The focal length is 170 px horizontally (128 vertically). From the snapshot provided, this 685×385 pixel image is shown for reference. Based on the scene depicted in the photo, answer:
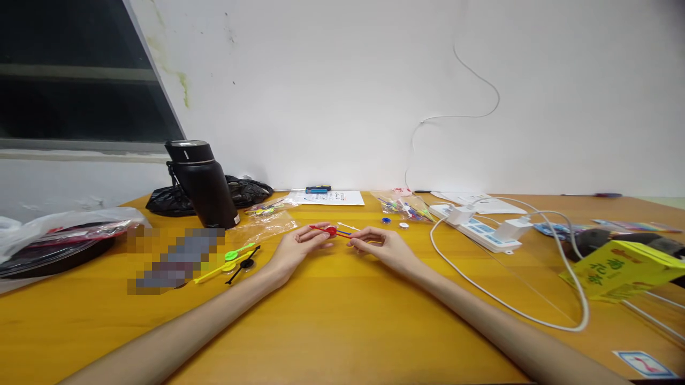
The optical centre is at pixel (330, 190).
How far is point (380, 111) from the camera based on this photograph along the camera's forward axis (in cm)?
54.2

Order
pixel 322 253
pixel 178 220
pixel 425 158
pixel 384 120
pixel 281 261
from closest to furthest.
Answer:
pixel 281 261
pixel 322 253
pixel 178 220
pixel 384 120
pixel 425 158

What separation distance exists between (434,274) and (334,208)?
0.353m

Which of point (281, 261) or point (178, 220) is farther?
point (178, 220)

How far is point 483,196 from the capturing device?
2.245 ft

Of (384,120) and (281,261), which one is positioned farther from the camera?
(384,120)

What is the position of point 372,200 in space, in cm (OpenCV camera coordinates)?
(14.6, 4.6, 58.7)

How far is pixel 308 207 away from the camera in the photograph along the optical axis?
0.558 metres

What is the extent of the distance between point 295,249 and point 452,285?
0.803 feet

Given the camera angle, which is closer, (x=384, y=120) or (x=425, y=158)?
(x=384, y=120)

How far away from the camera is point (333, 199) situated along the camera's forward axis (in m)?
0.612

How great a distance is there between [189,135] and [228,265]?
574 mm

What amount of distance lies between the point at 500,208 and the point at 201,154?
90.8cm

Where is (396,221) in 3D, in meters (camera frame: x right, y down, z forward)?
(0.191, 0.118, 0.490)

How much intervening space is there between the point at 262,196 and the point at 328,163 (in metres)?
0.287

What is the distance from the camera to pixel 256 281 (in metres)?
0.240

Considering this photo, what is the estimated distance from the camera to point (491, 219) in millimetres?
496

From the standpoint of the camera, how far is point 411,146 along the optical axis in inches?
23.47

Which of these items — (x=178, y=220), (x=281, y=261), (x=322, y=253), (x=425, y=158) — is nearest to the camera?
(x=281, y=261)

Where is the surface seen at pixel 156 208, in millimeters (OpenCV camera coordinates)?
(-495, 67, 480)

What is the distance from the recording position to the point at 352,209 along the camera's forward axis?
1.854ft

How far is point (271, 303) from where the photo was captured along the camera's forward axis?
0.258 m

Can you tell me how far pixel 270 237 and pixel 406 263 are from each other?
282 millimetres
